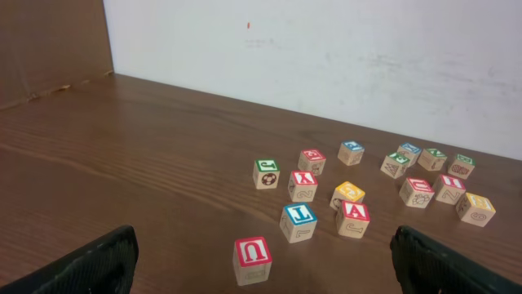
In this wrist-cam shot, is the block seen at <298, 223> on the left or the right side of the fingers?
Right
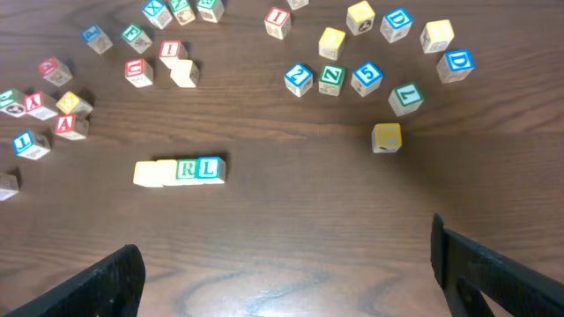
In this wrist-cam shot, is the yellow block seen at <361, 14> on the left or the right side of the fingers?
Right
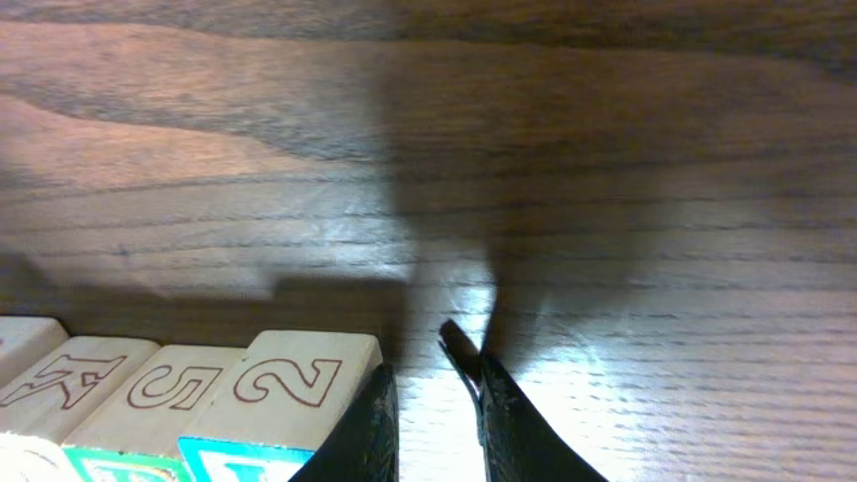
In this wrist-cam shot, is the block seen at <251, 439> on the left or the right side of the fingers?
Left
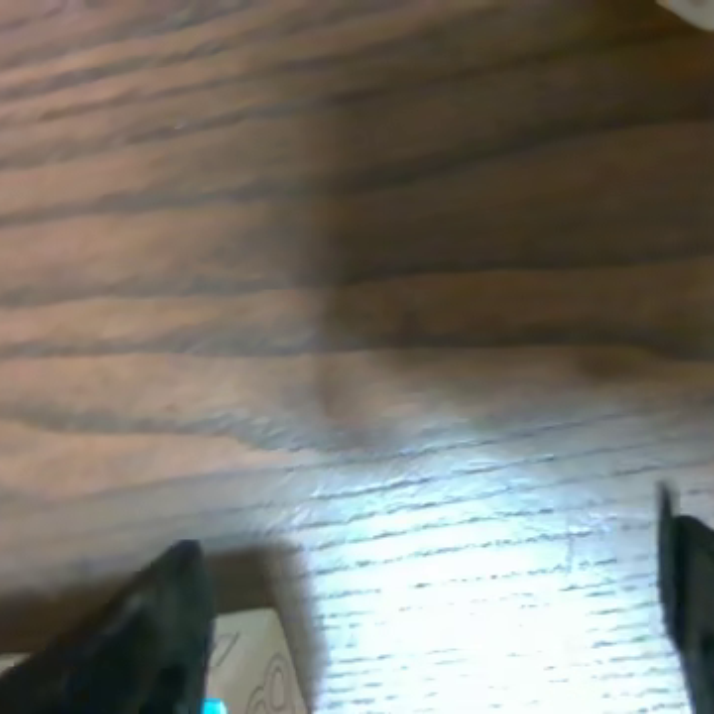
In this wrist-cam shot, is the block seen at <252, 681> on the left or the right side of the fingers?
Left
